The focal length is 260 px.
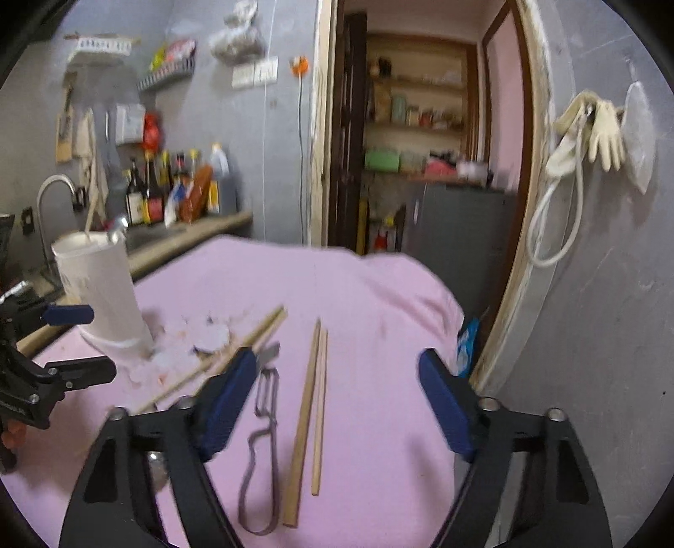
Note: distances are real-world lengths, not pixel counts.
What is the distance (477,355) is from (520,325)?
31.0cm

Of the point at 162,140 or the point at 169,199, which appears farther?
the point at 162,140

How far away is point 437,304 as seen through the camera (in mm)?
331

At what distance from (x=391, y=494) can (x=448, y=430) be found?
101 millimetres

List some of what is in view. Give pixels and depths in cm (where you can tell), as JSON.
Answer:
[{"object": "faucet", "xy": [40, 204]}, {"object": "peeler", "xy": [263, 442], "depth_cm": 15.9}, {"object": "holder", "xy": [100, 290]}, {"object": "hose", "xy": [579, 179]}]

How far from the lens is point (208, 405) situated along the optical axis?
68 mm

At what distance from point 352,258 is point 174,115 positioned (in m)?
0.975

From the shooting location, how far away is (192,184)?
2.342 ft

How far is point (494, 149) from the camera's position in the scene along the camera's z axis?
50.21 inches

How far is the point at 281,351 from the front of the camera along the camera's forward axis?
0.840 ft

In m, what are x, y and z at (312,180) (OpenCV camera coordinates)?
(-0.067, -0.312, 0.761)

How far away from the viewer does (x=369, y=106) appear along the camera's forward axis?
1624 mm

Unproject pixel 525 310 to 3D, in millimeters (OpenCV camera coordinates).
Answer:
(668, 101, 725)

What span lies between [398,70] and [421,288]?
205.8cm

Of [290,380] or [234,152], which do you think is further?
[234,152]

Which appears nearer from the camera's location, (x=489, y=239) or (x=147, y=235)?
(x=147, y=235)

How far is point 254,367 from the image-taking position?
0.340ft

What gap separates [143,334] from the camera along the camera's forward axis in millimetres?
228
